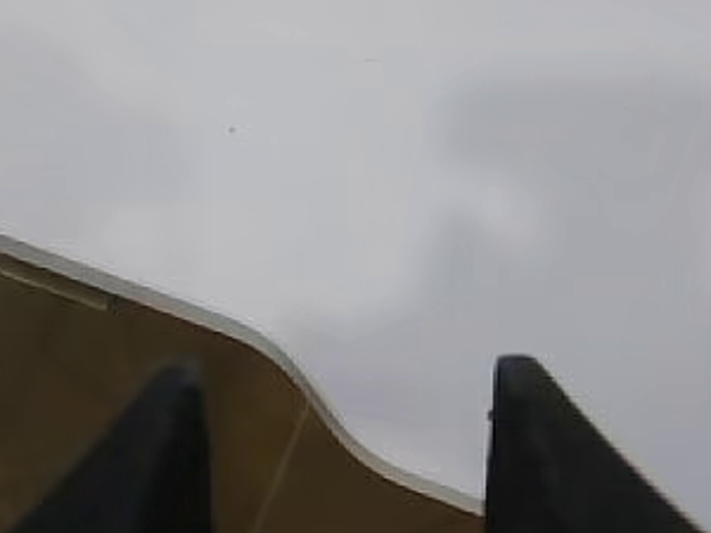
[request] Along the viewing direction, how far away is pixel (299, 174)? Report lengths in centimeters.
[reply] 39.3 centimetres
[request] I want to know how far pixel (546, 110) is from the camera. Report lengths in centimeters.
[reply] 40.5 centimetres
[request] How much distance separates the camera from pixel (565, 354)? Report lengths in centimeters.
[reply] 36.8 centimetres
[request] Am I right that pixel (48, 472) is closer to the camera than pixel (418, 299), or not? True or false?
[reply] False
